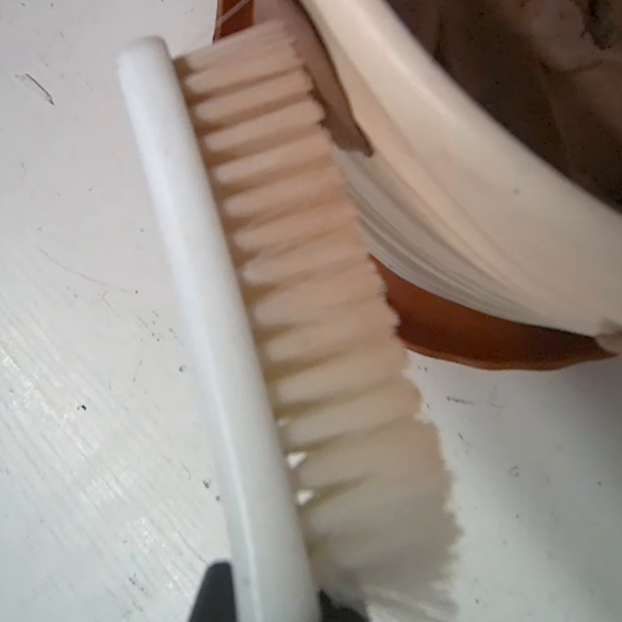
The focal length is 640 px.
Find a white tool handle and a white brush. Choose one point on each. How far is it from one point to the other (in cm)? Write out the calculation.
White tool handle: at (275, 586), depth ~ 7.7 cm
White brush: at (331, 472), depth ~ 8.8 cm
Gap in the image plane ~ 1.2 cm
Depth gap = 8.8 - 7.7 = 1.1 cm
Distance = sqrt(gap in the image plane**2 + depth gap**2) = sqrt(1.2**2 + 1.1**2) = 1.6 cm
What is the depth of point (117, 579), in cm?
24.6
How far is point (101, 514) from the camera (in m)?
0.248
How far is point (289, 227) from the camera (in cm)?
9.7
